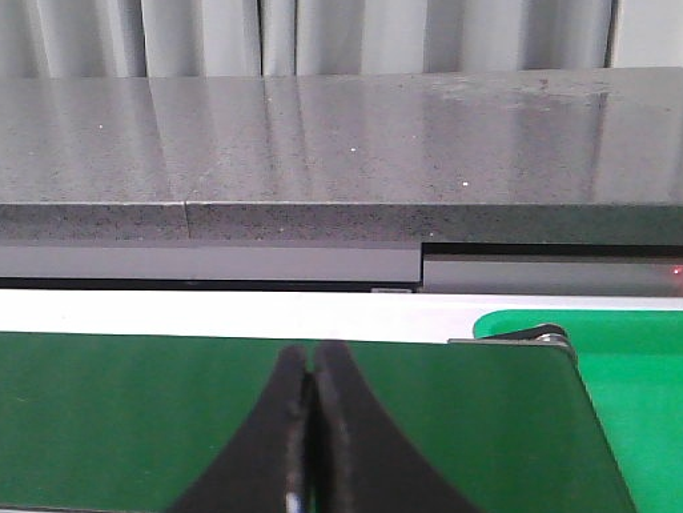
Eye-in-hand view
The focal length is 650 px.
### Can you tell me whether the surface at (581,463) or the surface at (224,233) is closer to the camera?
Options: the surface at (581,463) | the surface at (224,233)
the surface at (581,463)

### Can you tell me whether the surface at (27,81) or the surface at (49,305) is closer to the camera?
Options: the surface at (49,305) | the surface at (27,81)
the surface at (49,305)

### Can you tell me whether the surface at (196,17) or the surface at (525,464) is closer to the camera?
Options: the surface at (196,17) | the surface at (525,464)
the surface at (525,464)

### In this picture, how far from the camera is the surface at (169,304)?
Options: 7.6 centimeters | 30.9 centimeters | 62.5 centimeters | 15.3 centimeters
62.5 centimeters

### Measure the surface at (27,81) to the surface at (525,464), straight line.
Options: 51.6 centimeters | 23.6 centimeters | 10.8 centimeters | 112.8 centimeters
112.8 centimeters

### Give the 3D distance separating the surface at (49,305) and the surface at (196,17).
Options: 69.5 centimeters | 19.9 centimeters | 10.6 centimeters | 37.1 centimeters
69.5 centimeters

### Could you tell me how far apart the surface at (169,304) and the surface at (224,233) really are?
Options: 4.9 centimeters | 2.8 centimeters | 8.7 centimeters
8.7 centimeters

